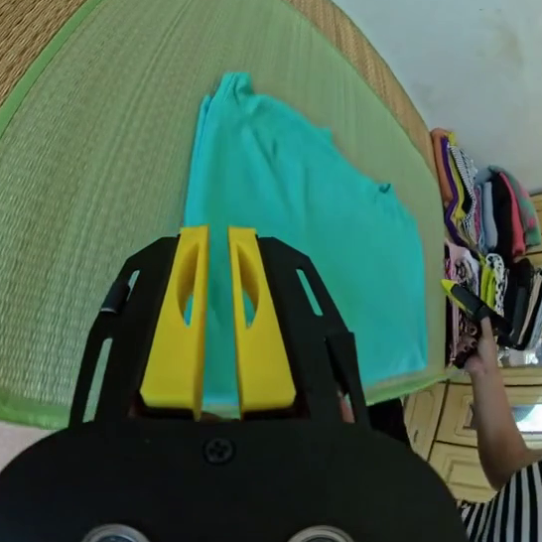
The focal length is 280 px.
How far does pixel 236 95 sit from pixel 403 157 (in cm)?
92.3

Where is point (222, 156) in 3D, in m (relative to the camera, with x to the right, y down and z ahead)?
(-0.073, -0.183, 0.419)

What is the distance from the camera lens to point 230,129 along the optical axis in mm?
433

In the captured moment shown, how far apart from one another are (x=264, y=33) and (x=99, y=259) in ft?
2.281

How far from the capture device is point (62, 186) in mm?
265

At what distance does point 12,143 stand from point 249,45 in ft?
1.840

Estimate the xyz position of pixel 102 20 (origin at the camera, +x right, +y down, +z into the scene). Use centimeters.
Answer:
(-26.3, -41.6, 28.6)

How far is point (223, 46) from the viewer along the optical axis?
18.55 inches

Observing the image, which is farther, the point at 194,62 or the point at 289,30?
the point at 289,30

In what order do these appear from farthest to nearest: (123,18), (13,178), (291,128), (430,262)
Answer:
(430,262) → (291,128) → (123,18) → (13,178)

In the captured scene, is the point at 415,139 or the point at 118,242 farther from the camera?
the point at 415,139

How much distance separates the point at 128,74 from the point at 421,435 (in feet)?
9.834

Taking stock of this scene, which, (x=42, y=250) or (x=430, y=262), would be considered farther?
(x=430, y=262)

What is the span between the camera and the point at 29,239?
0.769 feet

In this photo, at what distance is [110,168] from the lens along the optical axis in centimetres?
31.2

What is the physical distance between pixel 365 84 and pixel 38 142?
1.139m

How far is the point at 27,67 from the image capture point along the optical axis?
21.8 centimetres

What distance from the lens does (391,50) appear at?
1148mm

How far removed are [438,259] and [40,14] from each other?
1.642 metres

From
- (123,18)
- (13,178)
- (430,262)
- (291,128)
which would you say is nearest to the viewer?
(13,178)

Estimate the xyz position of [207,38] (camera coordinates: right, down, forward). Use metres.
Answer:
(-0.111, -0.479, 0.443)

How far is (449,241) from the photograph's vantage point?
1515 millimetres

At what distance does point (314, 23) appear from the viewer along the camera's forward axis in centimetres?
76.3
